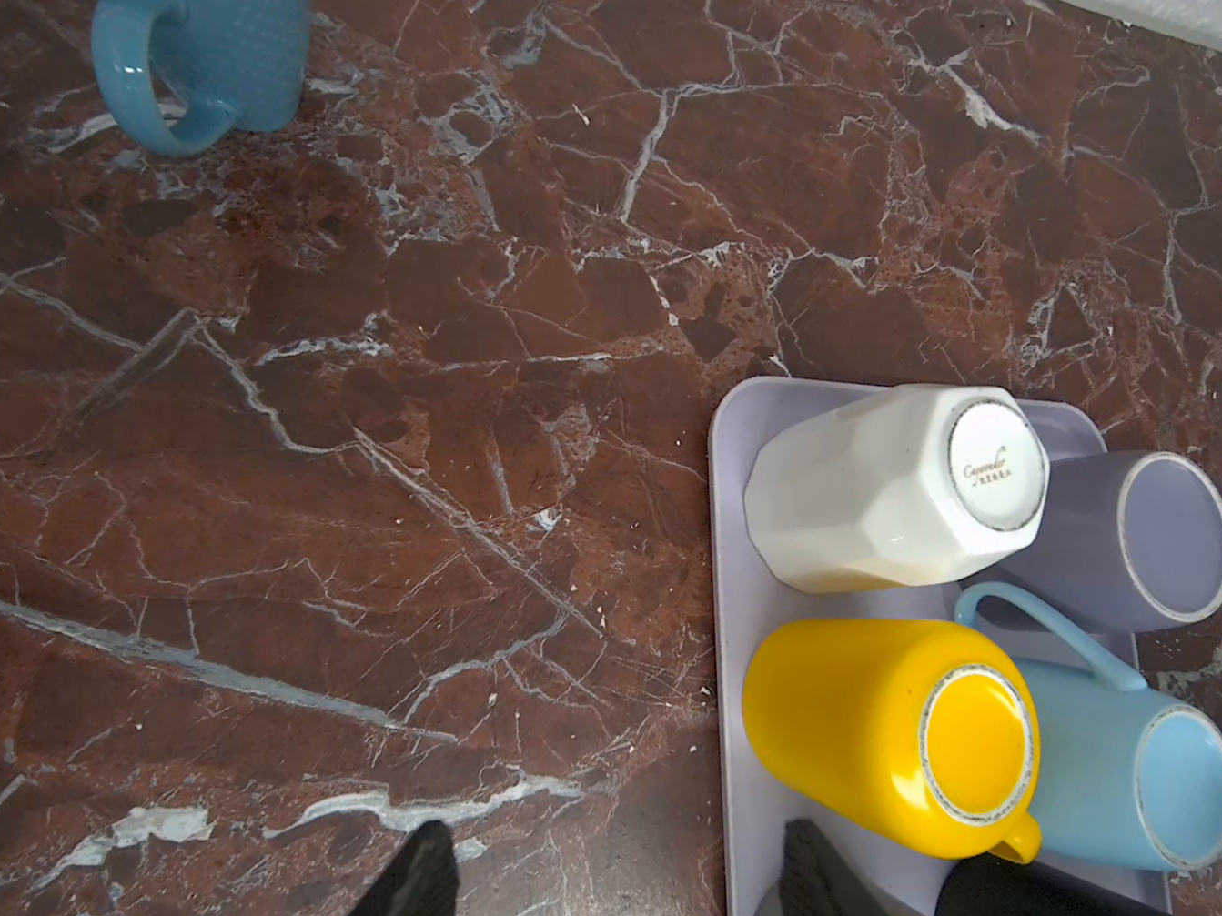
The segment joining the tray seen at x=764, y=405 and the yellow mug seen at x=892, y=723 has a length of 163 mm.
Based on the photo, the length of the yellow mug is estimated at 113 mm.
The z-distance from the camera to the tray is 321 mm.
